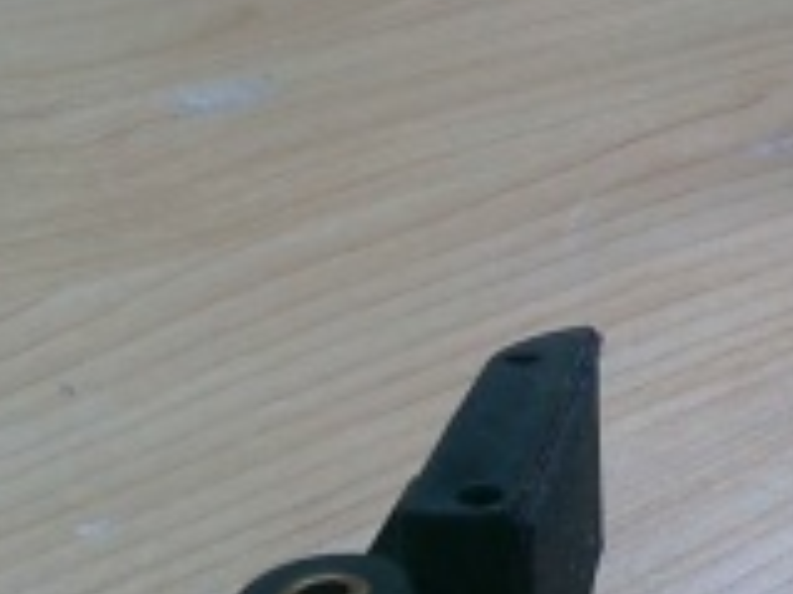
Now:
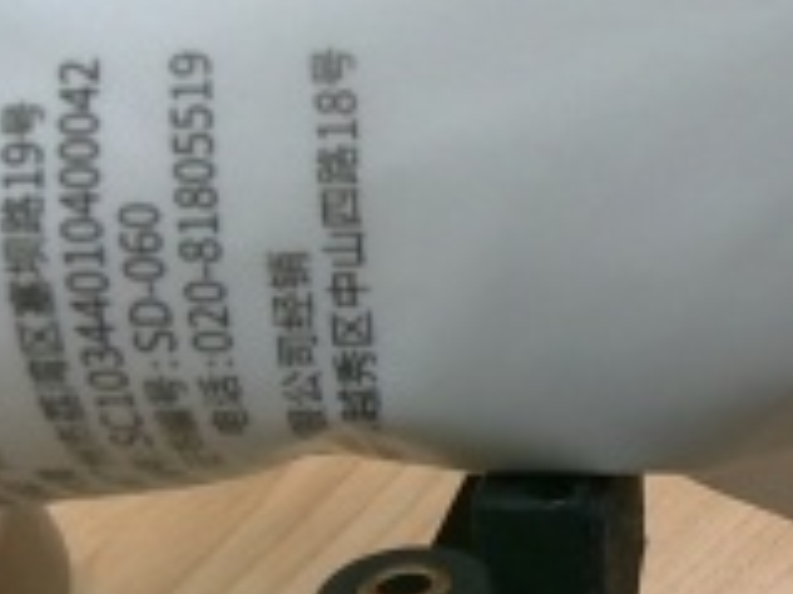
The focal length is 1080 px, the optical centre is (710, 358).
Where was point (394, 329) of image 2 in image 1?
out of view
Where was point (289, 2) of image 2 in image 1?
out of view
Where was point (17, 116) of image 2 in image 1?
out of view
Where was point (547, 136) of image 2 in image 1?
out of view
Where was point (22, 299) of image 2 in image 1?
out of view
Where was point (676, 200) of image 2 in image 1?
out of view
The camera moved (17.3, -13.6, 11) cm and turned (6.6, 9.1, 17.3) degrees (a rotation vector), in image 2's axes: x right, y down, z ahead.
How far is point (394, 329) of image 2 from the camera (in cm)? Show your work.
In image 1: out of view, so can't triangulate
Depth by eye: about 6.5 cm
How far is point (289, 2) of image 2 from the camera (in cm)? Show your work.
In image 1: out of view, so can't triangulate
Depth by eye: about 5.9 cm
